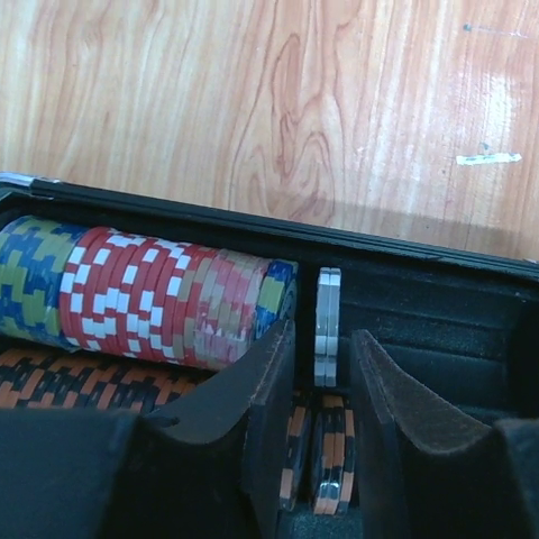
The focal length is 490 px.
The distance from the fingertips to the case near (480, 319) is 7cm.
